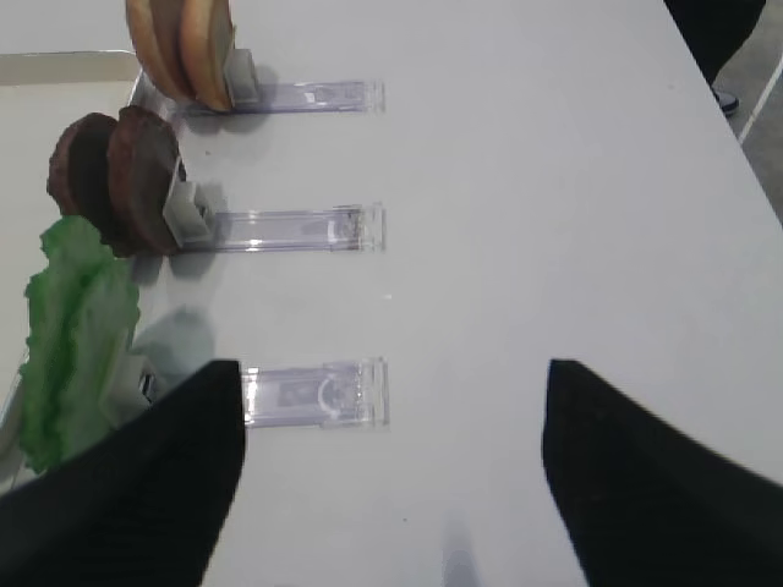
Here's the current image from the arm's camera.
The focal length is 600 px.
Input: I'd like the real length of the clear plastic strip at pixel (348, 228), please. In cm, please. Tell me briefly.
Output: Somewhere around 12.0 cm.
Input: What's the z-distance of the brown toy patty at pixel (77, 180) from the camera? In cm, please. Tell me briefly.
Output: Around 34.2 cm.
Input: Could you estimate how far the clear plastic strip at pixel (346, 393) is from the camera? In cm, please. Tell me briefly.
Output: It's 34.4 cm away.
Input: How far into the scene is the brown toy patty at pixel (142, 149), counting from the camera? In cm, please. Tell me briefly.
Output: The brown toy patty at pixel (142, 149) sits about 35.2 cm away.
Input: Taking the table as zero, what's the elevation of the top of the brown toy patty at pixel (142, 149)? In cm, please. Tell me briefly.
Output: It reaches 9.5 cm.
